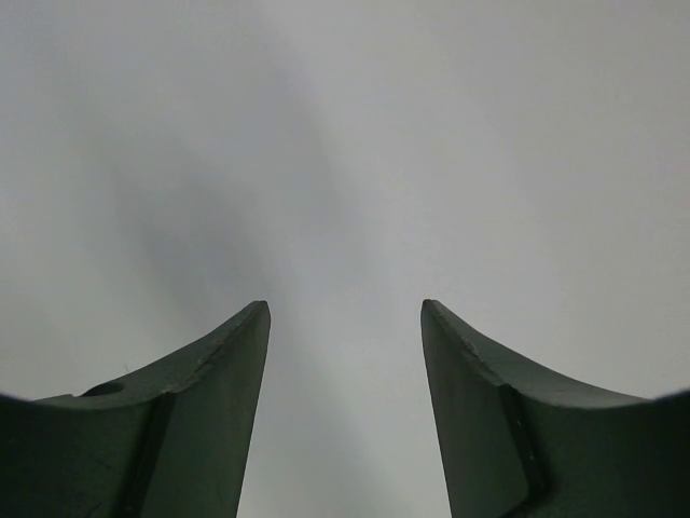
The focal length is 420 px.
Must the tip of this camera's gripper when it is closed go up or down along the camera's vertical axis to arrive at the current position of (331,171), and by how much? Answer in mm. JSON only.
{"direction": "up", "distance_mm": 74}

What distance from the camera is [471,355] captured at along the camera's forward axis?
0.310 ft

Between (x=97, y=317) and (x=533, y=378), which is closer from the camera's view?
(x=533, y=378)

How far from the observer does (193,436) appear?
79mm

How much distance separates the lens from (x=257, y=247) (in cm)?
26.9

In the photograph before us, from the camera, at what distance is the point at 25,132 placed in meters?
0.258

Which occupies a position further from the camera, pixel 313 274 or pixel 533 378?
pixel 313 274

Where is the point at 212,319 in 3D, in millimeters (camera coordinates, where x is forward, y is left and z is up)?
(274, 88, -38)

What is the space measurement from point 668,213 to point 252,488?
33.0cm

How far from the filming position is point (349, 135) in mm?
260

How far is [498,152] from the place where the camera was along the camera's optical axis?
0.856ft

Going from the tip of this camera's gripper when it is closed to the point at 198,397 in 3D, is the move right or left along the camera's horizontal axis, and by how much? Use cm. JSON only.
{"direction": "left", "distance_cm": 2.7}

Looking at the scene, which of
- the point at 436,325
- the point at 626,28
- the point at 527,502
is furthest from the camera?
the point at 626,28

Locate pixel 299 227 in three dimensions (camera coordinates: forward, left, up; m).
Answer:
(0.267, 0.031, 0.022)

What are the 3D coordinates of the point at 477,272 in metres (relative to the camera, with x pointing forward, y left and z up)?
(0.270, -0.083, -0.007)

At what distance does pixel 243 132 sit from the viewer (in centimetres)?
25.9

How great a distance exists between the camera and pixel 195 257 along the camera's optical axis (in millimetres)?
269

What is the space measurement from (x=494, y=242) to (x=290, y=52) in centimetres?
17.2

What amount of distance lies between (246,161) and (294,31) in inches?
3.23

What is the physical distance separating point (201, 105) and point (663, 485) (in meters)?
0.273

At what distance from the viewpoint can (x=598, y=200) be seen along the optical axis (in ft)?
0.865

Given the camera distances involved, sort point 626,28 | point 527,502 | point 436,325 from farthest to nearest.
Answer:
point 626,28
point 436,325
point 527,502

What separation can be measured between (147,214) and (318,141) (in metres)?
0.117

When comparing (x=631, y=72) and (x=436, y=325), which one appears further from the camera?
(x=631, y=72)

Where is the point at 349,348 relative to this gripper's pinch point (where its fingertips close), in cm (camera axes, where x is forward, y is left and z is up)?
(12.8, -0.3, -3.9)

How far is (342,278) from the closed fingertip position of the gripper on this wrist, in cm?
12.3

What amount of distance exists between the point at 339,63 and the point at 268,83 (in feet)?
0.145
